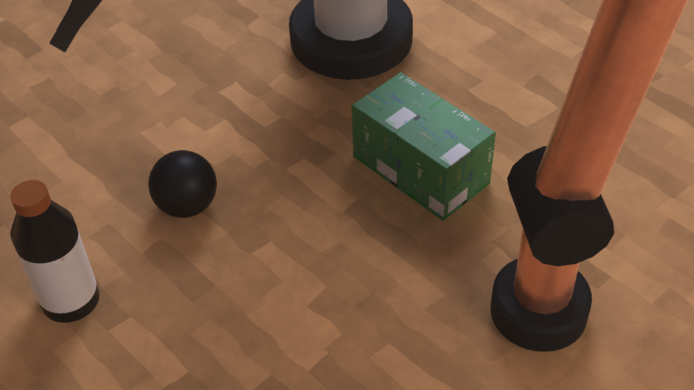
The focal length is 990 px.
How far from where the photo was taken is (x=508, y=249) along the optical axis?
3.117ft

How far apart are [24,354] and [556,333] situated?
0.470m

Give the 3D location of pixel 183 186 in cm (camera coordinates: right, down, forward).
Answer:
(-15.5, -0.8, 94.2)

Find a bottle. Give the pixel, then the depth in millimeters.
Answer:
(52, 254), 838 millimeters

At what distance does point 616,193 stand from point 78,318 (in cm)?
53.7

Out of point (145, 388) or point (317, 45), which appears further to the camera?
point (317, 45)

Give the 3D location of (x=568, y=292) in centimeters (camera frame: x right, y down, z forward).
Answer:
(18.8, 8.3, 84.3)

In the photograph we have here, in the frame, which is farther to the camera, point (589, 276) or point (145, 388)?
point (589, 276)

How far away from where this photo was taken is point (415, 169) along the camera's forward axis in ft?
3.153

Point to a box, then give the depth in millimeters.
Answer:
[422, 145], 943 millimeters

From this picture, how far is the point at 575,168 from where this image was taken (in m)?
0.727

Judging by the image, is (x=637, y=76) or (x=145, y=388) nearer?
(x=637, y=76)

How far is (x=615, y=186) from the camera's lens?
39.43 inches

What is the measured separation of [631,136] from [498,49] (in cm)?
19.5

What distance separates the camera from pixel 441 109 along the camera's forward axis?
976mm

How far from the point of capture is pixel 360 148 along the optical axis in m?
1.019

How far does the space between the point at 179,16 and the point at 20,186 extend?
447 mm

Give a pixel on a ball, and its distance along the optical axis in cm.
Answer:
(182,183), 94.2 cm

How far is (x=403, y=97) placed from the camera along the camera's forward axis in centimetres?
98.9

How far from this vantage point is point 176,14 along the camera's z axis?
121.5 cm
